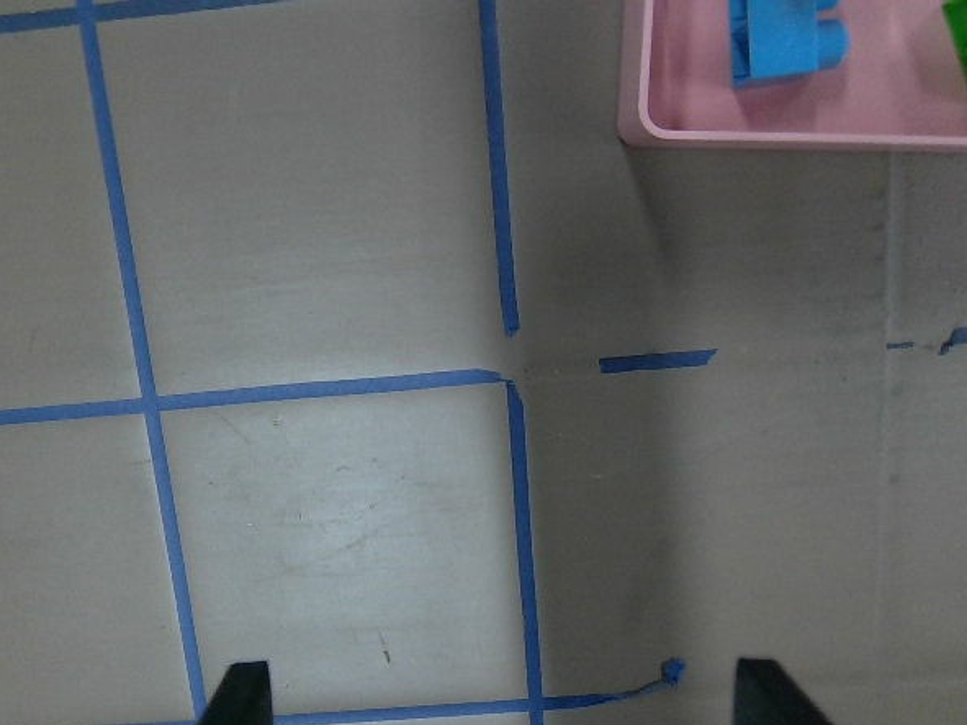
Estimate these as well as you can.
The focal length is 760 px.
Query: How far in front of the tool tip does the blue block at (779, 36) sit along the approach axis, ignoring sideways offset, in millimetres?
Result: Approx. 282 millimetres.
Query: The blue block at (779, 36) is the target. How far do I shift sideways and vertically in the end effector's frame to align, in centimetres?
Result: Move the gripper 17.1 centimetres to the right and 22.8 centimetres up.
